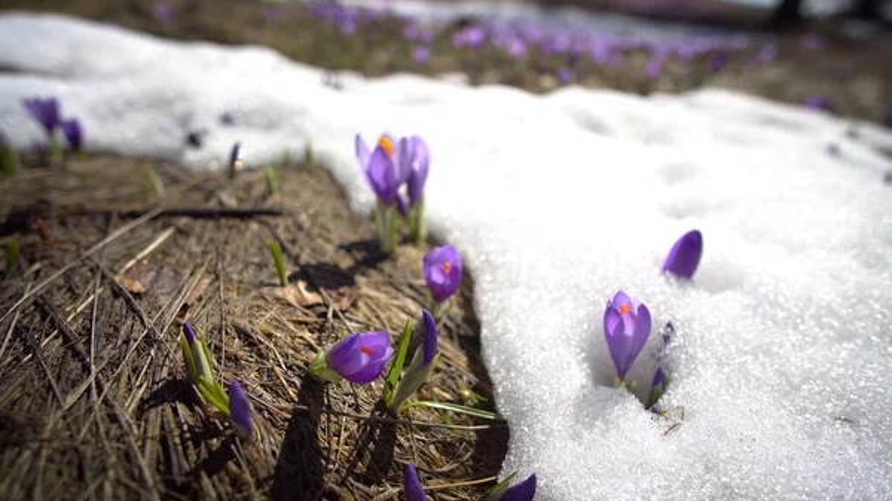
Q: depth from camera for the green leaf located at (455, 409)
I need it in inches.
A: About 13.7 inches from the camera.
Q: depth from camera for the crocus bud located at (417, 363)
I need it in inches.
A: About 12.7 inches from the camera.
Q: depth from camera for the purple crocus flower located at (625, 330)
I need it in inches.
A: About 13.4 inches from the camera.
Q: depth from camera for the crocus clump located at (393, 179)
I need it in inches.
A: About 17.1 inches from the camera.
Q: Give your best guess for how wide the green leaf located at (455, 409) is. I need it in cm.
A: Around 0.4 centimeters, I'd say.
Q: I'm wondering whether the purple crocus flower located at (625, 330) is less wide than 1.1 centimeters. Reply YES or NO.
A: NO
